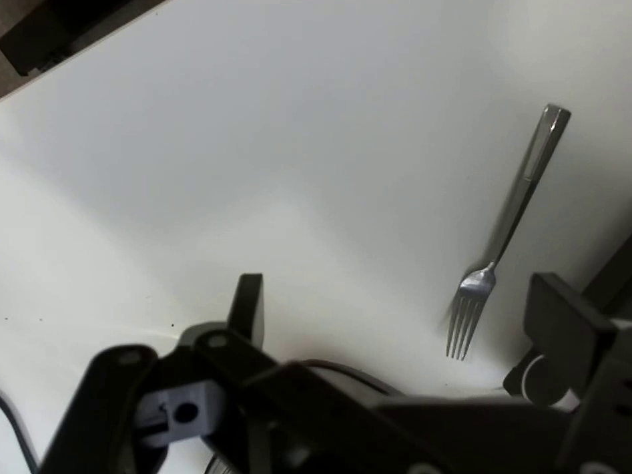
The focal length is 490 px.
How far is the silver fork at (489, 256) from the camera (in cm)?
38.7
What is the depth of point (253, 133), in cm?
36.1
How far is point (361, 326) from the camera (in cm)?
41.0
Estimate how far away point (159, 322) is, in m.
0.403
